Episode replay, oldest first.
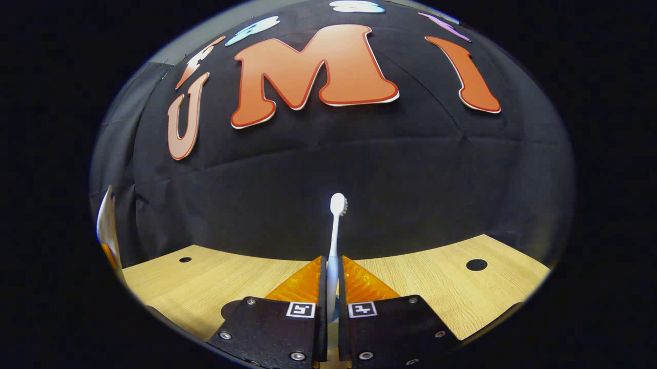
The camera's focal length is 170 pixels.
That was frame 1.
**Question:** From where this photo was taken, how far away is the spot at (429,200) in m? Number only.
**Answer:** 0.298

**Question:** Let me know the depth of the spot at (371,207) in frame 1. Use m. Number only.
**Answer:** 0.321

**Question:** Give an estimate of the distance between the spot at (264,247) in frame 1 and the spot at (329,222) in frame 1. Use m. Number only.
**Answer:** 0.214

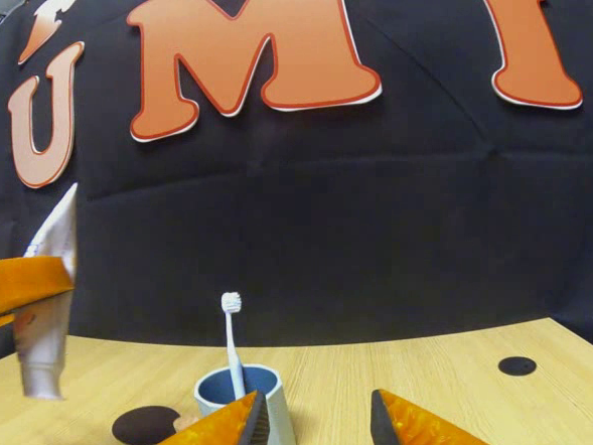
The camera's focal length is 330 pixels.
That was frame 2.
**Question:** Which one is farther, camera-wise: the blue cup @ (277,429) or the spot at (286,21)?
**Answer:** spot at (286,21)

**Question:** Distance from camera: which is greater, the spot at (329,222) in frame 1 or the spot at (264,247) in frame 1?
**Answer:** spot at (264,247) in frame 1

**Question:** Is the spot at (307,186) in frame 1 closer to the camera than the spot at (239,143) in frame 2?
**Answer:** Yes.

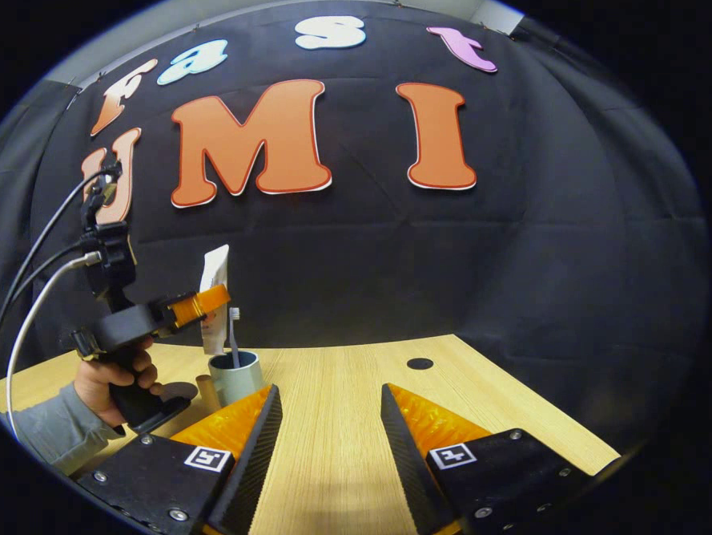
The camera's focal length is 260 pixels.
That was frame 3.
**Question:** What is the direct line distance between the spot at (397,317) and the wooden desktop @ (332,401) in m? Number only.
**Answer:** 0.280

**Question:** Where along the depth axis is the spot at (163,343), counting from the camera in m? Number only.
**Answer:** 0.564

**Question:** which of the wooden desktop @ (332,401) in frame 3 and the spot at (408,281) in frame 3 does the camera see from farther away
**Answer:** spot at (408,281) in frame 3

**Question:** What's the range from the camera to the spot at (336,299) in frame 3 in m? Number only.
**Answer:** 0.549

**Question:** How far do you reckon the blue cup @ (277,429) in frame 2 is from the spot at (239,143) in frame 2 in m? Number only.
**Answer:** 0.370

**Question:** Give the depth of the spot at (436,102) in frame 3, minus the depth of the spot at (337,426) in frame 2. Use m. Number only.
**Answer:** 0.141

